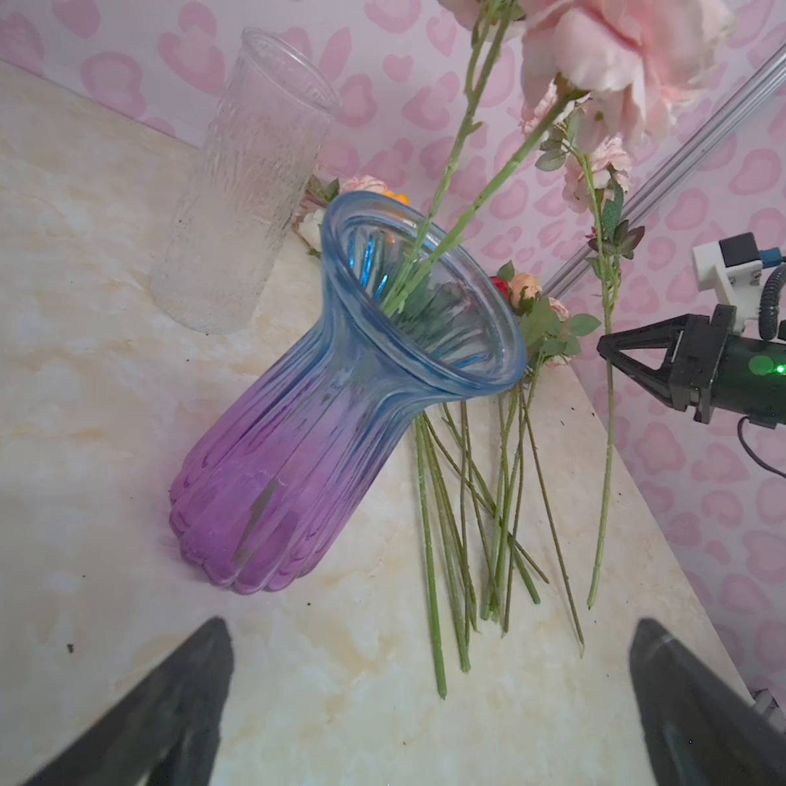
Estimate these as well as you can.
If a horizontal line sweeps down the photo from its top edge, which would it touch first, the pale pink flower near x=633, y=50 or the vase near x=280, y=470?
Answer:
the pale pink flower
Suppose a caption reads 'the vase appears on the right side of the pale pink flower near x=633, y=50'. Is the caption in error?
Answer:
yes
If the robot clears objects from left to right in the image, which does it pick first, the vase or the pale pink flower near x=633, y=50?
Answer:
the vase
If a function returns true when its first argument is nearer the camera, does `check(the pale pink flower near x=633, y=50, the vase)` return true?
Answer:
yes
